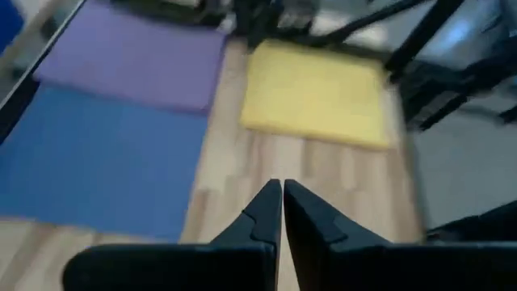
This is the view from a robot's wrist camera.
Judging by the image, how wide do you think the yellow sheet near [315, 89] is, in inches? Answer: about 11.8 in
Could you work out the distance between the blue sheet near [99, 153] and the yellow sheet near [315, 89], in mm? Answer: about 438 mm
